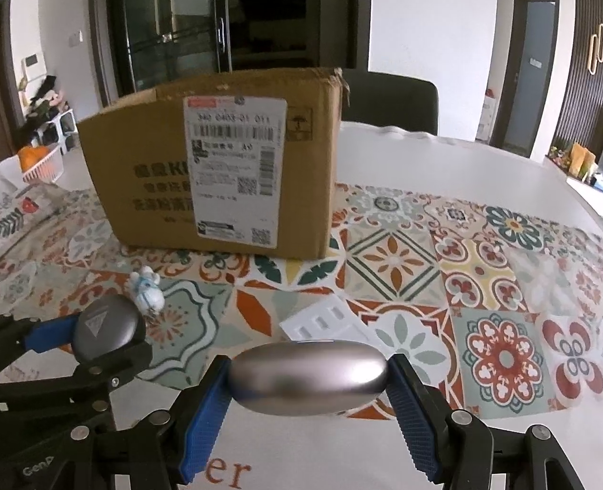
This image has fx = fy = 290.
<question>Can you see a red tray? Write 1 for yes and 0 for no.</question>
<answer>0</answer>
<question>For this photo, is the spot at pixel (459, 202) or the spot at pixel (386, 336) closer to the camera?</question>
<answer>The spot at pixel (386, 336).</answer>
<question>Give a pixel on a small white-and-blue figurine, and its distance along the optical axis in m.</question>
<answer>(148, 292), 0.208 m</answer>
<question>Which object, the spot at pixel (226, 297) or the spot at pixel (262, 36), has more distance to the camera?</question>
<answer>The spot at pixel (262, 36).</answer>
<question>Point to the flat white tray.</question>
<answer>(329, 325)</answer>
